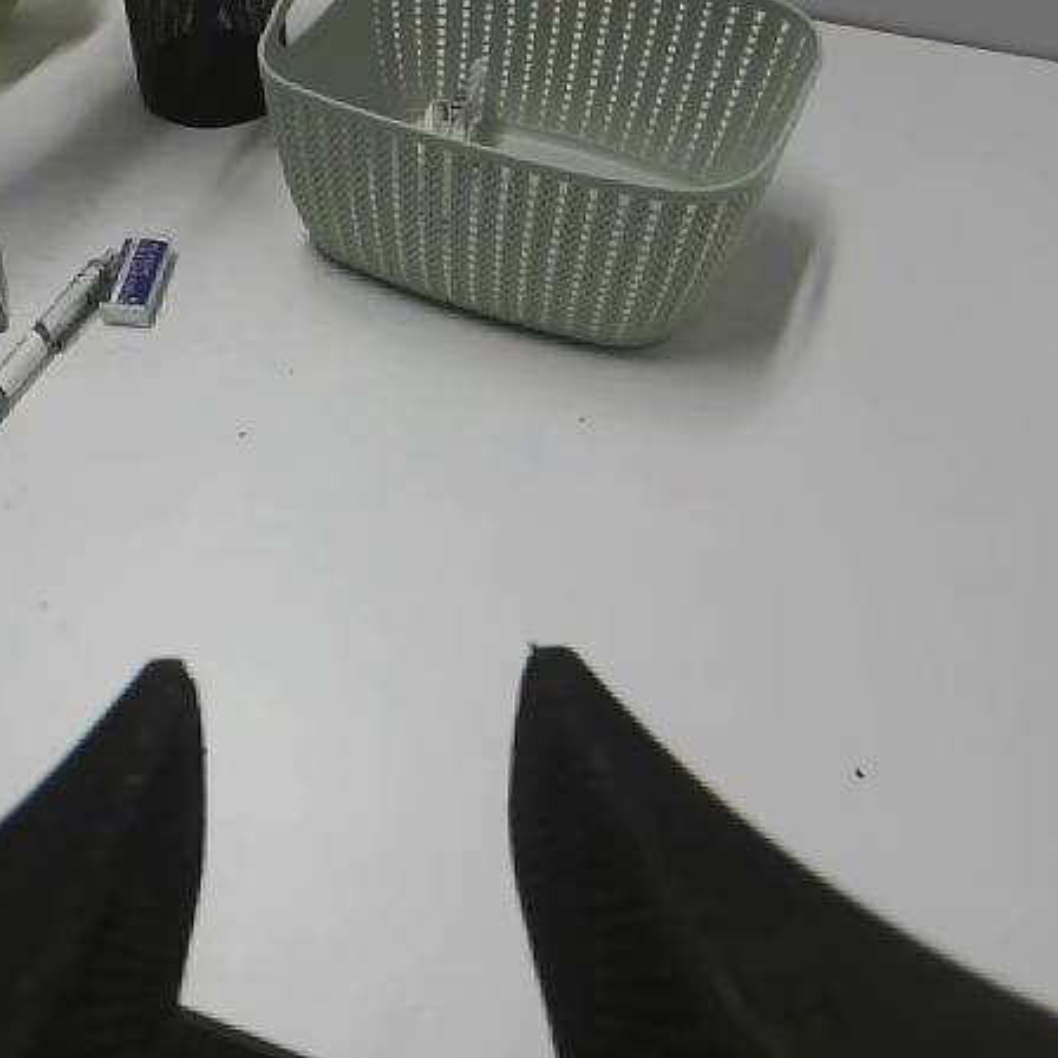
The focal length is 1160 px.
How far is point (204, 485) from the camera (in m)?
0.429
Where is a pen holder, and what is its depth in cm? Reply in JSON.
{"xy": [197, 29], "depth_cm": 53.9}
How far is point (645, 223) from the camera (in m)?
0.401
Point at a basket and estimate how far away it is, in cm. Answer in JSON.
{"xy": [643, 100], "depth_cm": 52.0}
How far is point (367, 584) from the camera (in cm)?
39.9
